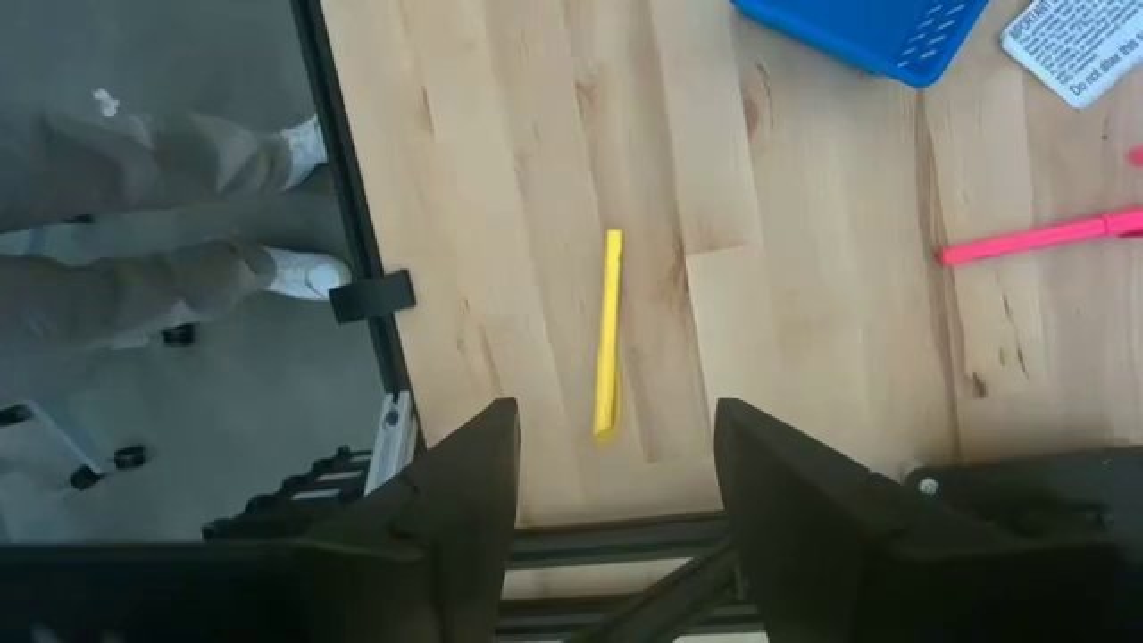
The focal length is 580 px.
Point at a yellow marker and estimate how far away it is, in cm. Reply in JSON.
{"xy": [609, 327], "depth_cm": 36.4}
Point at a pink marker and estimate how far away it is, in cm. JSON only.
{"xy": [1120, 224], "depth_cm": 29.5}
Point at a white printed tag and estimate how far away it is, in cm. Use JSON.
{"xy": [1074, 38], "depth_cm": 28.9}
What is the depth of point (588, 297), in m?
0.367
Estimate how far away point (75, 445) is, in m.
1.555
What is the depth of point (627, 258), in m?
0.357
